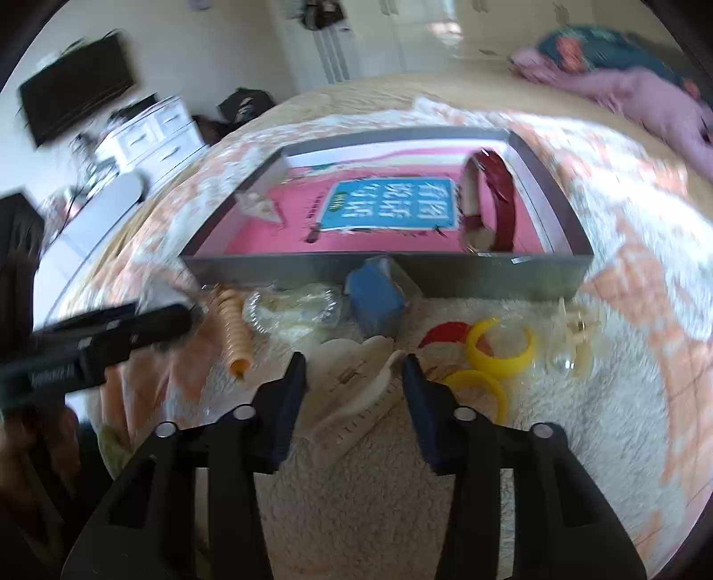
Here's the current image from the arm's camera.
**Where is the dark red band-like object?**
It is inside the open grey box, on the right side.

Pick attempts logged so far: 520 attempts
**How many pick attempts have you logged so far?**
I have logged 520 pick attempts so far.

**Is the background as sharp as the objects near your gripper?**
No, the background is blurrier than the objects near the gripper.

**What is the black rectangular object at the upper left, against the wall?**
It looks like a television or monitor screen.

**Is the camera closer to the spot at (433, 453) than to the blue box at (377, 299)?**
Yes.

